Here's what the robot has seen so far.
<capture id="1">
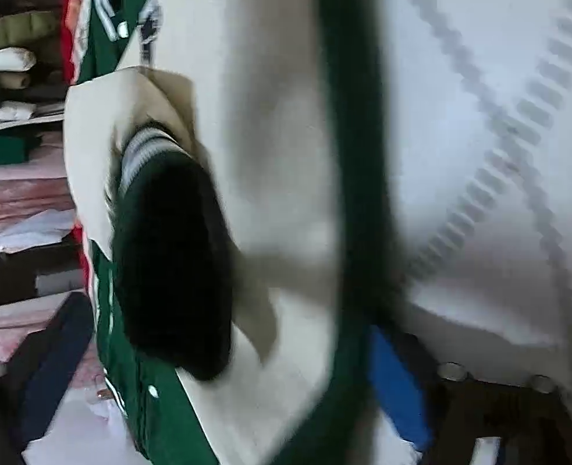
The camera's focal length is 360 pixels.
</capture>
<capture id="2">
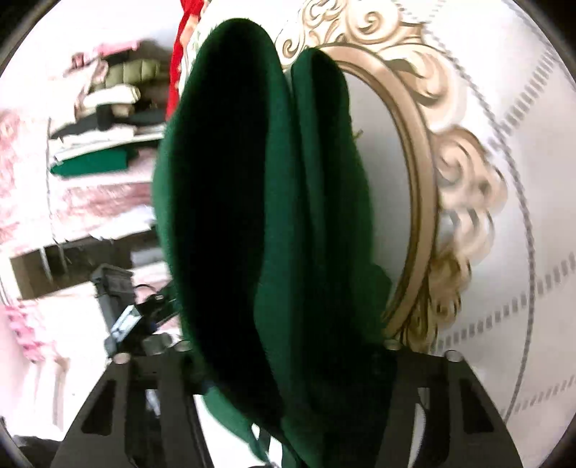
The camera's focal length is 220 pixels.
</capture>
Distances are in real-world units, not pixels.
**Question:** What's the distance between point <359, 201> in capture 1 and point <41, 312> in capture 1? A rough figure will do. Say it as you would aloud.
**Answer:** Two thousand eight hundred forty-eight millimetres

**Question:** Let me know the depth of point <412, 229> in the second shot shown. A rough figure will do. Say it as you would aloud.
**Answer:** One hundred nine millimetres

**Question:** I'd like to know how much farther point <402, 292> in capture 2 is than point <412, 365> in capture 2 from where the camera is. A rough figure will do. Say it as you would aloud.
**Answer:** Forty-five millimetres

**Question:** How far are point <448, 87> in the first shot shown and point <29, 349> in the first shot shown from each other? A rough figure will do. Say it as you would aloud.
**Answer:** One hundred twenty-three millimetres

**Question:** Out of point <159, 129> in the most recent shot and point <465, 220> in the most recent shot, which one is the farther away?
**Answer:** Point <159, 129> in the most recent shot

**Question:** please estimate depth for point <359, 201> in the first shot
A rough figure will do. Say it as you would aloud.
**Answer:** One hundred millimetres

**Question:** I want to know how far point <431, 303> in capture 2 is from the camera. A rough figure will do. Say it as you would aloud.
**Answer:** One hundred three millimetres

